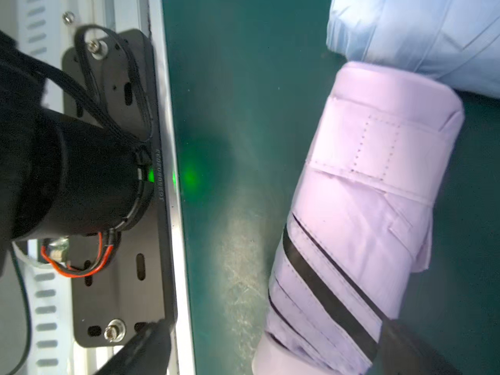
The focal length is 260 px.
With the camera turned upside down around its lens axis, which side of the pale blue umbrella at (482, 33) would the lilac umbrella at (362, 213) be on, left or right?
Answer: right
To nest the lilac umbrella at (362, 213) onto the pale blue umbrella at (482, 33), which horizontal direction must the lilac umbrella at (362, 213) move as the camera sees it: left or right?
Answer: right
